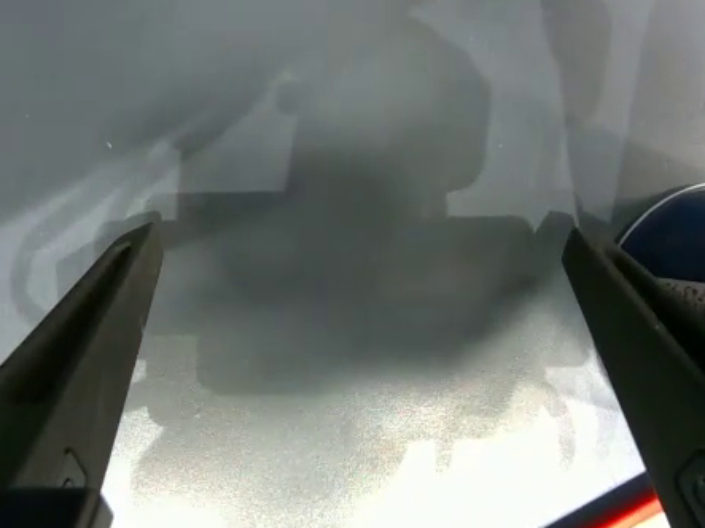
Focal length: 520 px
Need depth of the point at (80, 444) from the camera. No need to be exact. About 3 in
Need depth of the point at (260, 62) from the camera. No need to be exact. About 5 in
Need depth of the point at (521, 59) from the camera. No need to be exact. About 5 in
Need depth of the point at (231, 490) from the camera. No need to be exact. About 5 in
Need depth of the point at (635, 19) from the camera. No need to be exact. About 5 in
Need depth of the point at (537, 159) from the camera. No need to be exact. About 5 in
